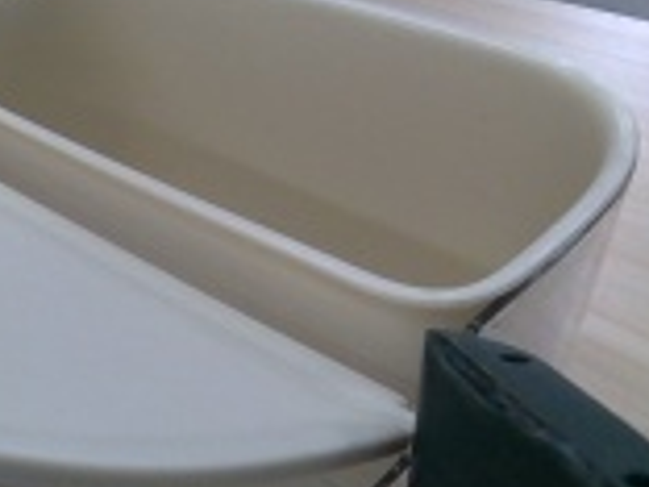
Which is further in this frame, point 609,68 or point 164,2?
point 609,68

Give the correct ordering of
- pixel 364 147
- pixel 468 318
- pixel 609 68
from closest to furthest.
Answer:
pixel 468 318
pixel 364 147
pixel 609 68

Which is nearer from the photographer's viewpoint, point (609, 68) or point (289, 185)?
point (289, 185)

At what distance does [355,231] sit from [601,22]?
374mm

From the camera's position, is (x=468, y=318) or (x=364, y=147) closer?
(x=468, y=318)

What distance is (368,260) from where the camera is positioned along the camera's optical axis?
224mm

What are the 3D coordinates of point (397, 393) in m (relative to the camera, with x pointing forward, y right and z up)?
(0.115, 0.009, -0.018)

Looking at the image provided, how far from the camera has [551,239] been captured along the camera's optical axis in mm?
133

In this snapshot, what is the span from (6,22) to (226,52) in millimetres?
56

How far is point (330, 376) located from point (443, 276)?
9.6 centimetres

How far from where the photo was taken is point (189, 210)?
0.443ft

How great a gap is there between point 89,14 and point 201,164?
0.049m

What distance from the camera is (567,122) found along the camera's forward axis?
17.2 centimetres

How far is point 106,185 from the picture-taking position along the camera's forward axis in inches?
5.88

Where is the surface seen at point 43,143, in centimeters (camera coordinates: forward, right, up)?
(15.9, -5.0, 1.8)

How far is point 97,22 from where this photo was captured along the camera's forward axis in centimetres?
23.6

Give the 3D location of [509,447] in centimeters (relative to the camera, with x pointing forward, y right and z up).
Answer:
(8.6, 1.6, -1.9)

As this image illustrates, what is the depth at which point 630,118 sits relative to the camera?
16.1 cm

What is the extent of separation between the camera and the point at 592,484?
3.02 inches

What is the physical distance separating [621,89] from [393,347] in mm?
405

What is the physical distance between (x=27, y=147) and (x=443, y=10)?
0.440 metres

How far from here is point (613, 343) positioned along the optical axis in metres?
0.329

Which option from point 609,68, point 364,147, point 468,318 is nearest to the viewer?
point 468,318
